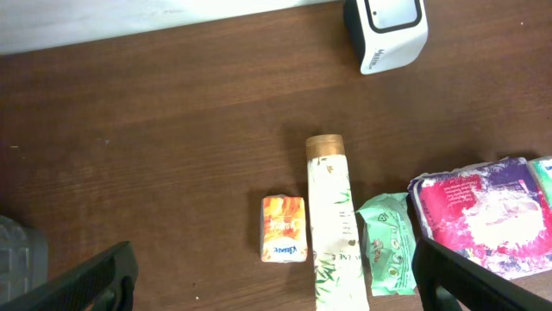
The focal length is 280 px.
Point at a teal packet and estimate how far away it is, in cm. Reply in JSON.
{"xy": [388, 237], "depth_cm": 31.2}
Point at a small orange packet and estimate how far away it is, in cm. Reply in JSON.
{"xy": [285, 249], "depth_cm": 33.2}
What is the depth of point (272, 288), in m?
0.343
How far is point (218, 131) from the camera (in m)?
0.395
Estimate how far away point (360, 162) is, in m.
0.386
